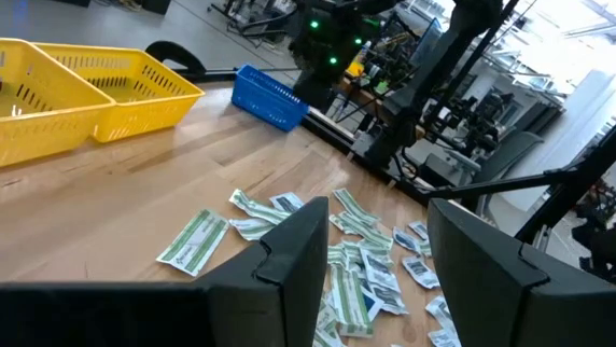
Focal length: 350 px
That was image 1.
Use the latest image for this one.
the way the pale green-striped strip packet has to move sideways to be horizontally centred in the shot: right.
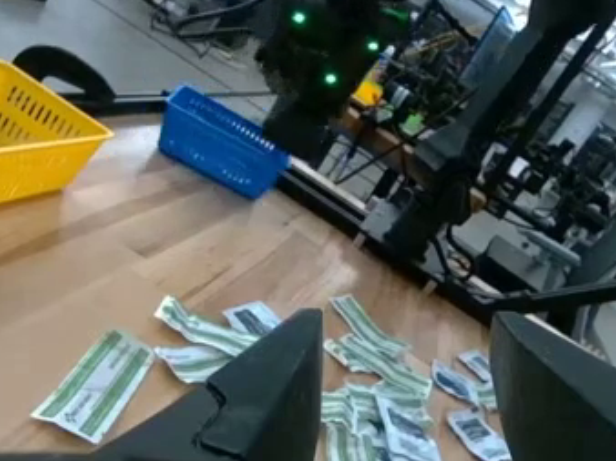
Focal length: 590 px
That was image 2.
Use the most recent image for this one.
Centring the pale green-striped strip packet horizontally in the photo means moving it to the right.
